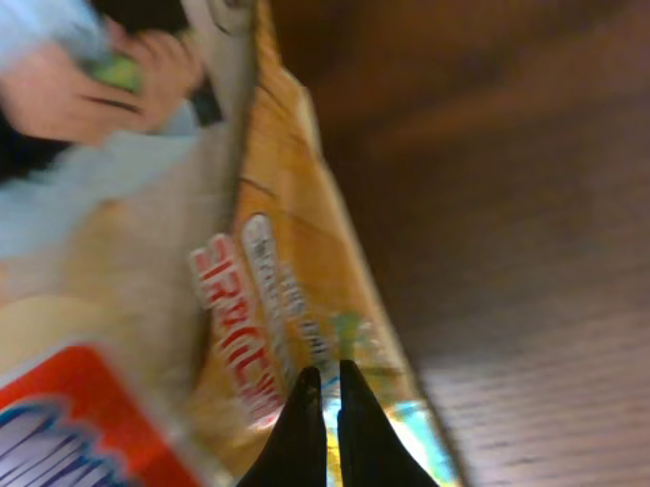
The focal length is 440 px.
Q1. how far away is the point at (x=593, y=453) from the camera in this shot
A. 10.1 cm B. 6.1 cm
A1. A.

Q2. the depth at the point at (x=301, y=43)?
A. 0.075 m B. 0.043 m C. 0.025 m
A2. A.

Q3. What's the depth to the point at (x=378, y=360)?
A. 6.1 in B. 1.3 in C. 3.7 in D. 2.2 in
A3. C.

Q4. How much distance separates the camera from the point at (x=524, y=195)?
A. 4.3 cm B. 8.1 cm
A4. B.

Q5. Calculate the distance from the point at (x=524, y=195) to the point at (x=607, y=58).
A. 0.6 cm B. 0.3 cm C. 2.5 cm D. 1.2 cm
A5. C.

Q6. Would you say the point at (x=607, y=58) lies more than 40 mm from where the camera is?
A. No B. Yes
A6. B.

